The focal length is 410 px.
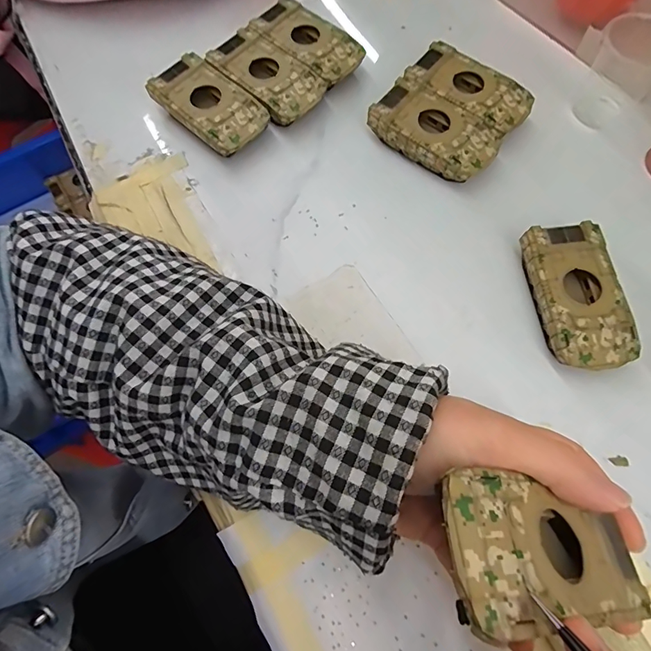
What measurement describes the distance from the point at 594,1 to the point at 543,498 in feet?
1.302

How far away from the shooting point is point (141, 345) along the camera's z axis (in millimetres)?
195

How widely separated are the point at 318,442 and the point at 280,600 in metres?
0.130

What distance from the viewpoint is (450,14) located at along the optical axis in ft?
1.260

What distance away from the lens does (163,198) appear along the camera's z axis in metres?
0.315

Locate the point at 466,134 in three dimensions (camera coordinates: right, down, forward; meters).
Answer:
(0.104, -0.142, 0.304)

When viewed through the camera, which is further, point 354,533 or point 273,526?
point 273,526

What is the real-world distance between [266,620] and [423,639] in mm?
85

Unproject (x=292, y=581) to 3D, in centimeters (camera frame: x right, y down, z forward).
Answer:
(-1.8, 14.2, 22.7)

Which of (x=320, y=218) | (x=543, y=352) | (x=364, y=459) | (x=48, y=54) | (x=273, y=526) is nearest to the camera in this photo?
(x=364, y=459)

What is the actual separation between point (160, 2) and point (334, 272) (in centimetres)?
31.7

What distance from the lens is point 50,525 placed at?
203 mm

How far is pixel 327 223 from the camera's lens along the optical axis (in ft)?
1.013

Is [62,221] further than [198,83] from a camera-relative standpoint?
No

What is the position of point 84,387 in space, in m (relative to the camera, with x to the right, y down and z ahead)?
(-0.119, 0.031, 0.202)

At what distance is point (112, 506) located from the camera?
0.882ft

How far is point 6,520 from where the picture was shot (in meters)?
0.181

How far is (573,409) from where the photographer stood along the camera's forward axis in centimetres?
26.0

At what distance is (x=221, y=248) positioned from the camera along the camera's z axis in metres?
0.299

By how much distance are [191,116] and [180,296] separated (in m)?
0.181

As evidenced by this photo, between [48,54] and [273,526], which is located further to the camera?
[48,54]

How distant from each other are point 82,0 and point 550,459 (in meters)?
0.507

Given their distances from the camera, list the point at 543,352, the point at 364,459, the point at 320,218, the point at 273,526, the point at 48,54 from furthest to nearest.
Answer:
1. the point at 48,54
2. the point at 320,218
3. the point at 543,352
4. the point at 273,526
5. the point at 364,459
